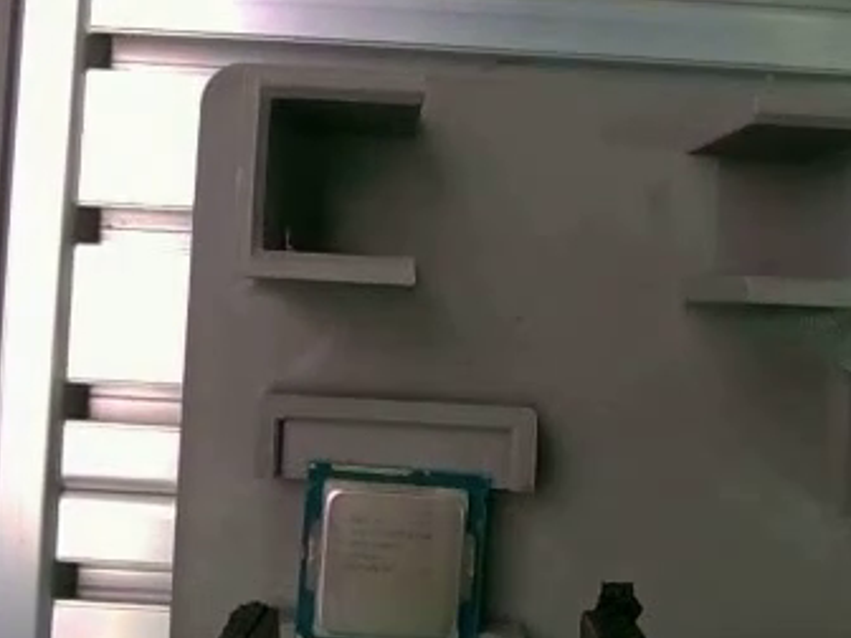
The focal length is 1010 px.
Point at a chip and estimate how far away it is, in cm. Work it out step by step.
Pixel: (393, 537)
Opposite edges: (304, 550), (483, 564)
Apparent size = sqrt((483 - 304)^2 + (564 - 550)^2) = 180 px
Real size: about 3.7 cm
Distance = focal length * real size / apparent size = 1010 * 3.7 / 180 = 20.8 cm
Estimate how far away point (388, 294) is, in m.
0.222
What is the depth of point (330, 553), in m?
0.205
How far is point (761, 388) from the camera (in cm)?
22.1
